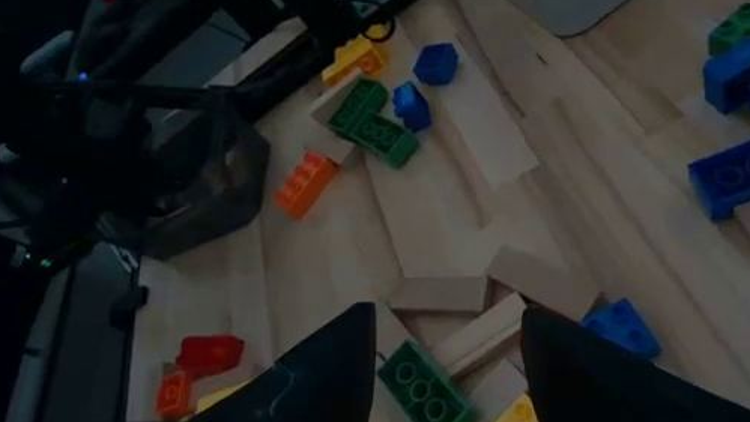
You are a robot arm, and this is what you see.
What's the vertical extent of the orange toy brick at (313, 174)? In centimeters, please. About 2.2 cm
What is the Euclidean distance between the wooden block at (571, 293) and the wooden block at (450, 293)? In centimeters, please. About 8.3 cm
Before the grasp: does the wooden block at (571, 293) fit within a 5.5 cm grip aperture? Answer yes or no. Yes
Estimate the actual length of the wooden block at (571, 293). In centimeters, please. About 7.4 cm
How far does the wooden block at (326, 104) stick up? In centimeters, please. About 2.4 cm
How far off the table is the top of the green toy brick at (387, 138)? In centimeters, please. About 2.2 cm
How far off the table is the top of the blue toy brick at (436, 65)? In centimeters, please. About 2.3 cm
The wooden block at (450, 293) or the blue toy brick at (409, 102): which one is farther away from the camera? The blue toy brick
